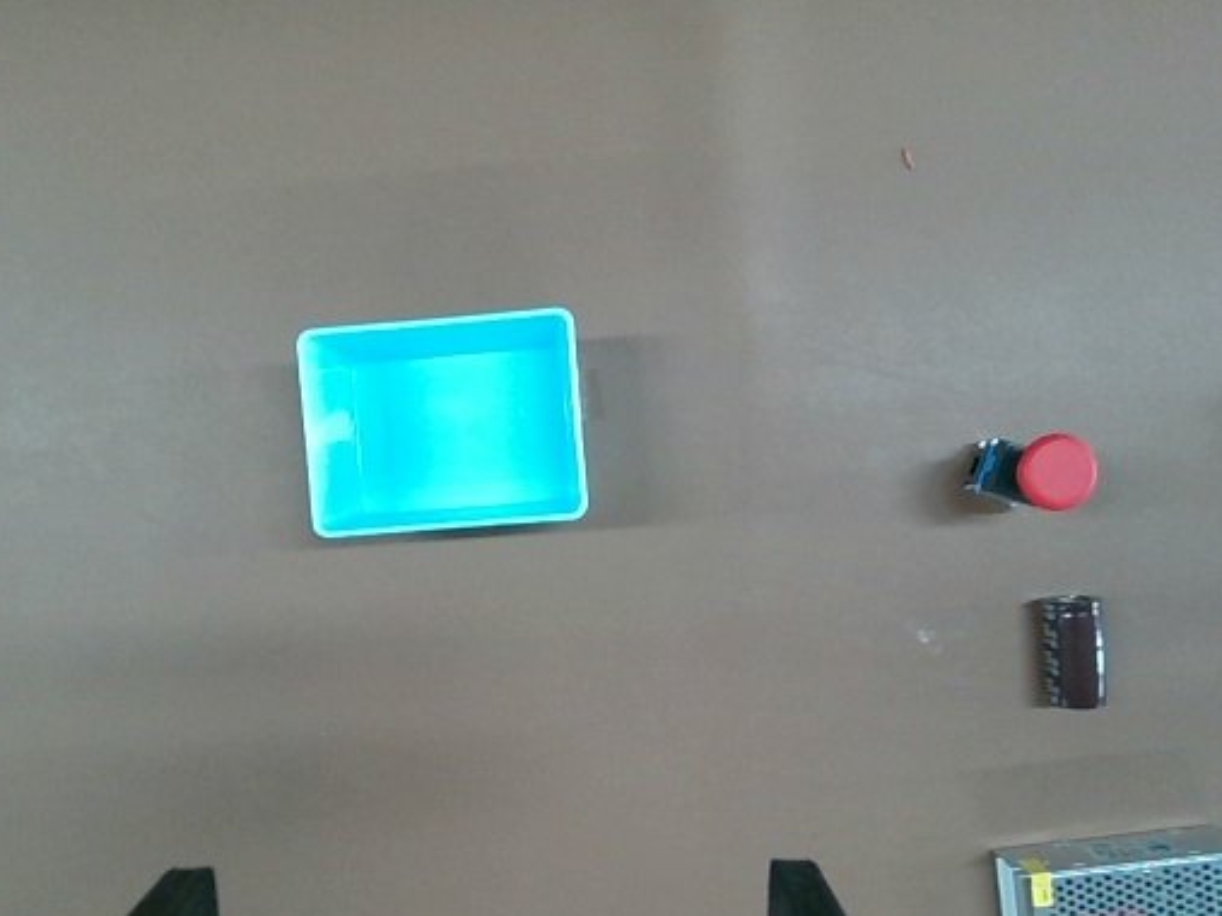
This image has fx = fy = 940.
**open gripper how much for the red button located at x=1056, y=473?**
3.7 centimeters

